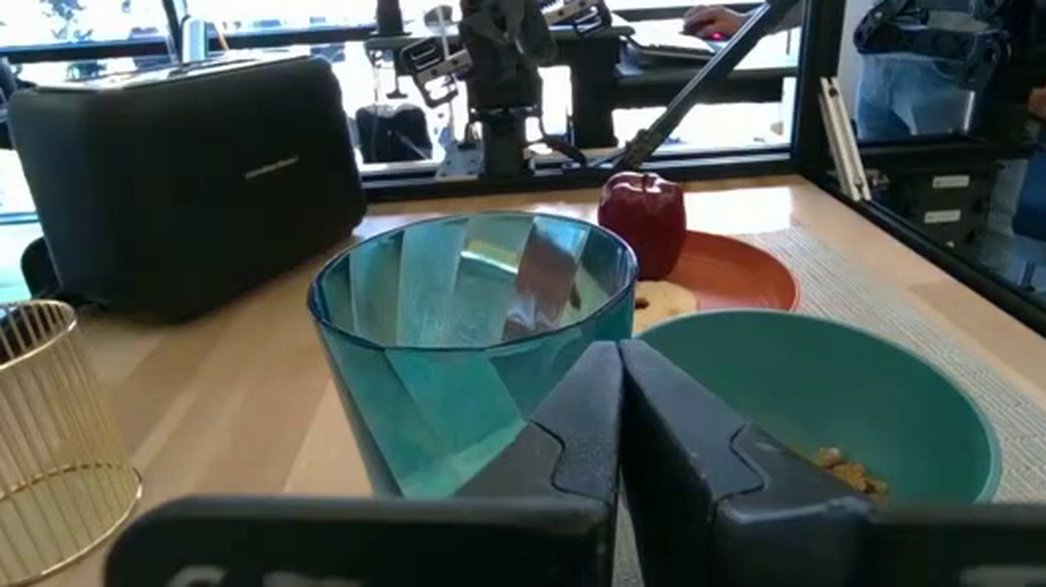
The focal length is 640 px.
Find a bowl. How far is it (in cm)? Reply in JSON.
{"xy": [836, 391], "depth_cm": 31.5}
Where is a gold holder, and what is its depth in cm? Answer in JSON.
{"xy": [24, 474], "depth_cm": 28.1}
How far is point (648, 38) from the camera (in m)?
1.201
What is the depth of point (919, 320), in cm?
44.8
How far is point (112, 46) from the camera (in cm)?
292.8
